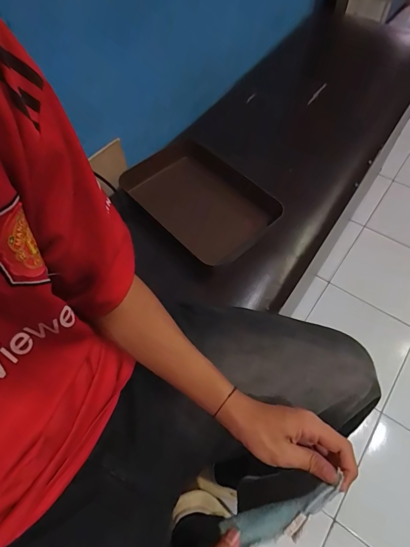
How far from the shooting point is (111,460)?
0.363m

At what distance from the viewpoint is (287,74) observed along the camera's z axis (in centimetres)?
122.9

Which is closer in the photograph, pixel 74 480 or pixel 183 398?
pixel 74 480

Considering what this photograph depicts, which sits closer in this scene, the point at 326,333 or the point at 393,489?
the point at 326,333

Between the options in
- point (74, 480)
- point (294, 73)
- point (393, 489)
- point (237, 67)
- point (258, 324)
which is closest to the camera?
point (74, 480)

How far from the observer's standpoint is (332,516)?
32.90 inches

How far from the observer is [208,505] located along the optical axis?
68.2 centimetres

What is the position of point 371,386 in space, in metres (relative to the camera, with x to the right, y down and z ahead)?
(0.227, 0.154, 0.470)

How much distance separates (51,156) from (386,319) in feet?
3.742

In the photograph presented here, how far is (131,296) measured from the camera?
390mm

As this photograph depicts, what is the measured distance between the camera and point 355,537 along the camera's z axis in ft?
2.733

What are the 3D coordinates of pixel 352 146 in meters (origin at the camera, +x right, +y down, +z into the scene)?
(0.577, -0.498, 1.347)

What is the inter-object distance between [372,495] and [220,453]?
0.751 m

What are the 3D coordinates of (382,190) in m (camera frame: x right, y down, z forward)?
(0.747, -0.347, 1.447)

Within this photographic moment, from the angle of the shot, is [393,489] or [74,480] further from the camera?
[393,489]

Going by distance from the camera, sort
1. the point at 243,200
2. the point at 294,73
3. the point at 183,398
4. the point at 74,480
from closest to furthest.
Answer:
the point at 74,480 → the point at 183,398 → the point at 243,200 → the point at 294,73

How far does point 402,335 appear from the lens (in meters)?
1.092

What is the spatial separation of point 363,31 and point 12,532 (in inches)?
51.53

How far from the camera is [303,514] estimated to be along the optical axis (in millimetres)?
335

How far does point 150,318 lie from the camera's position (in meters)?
0.386

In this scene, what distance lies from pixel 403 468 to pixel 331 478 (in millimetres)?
794

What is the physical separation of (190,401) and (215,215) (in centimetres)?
34.1

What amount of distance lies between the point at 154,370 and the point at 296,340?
0.194 metres
